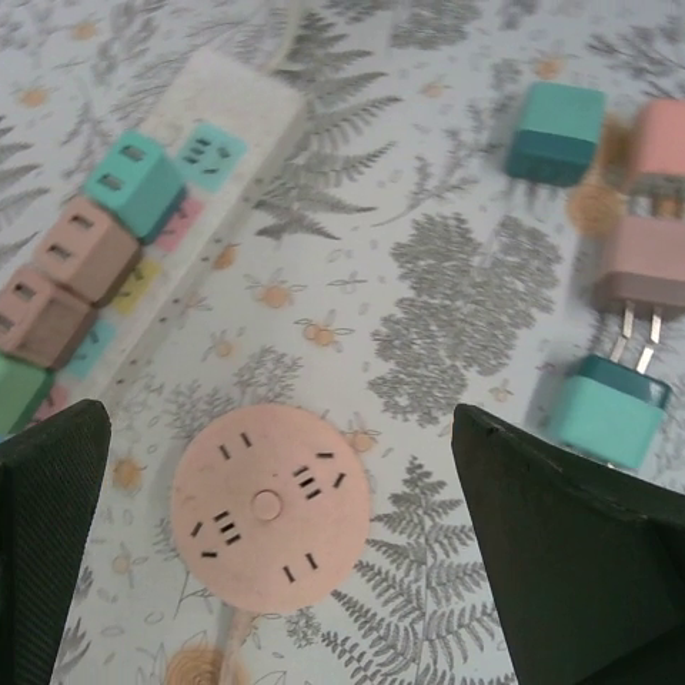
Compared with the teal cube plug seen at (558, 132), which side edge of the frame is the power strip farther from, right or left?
right
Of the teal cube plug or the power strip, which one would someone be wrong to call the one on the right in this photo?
the power strip
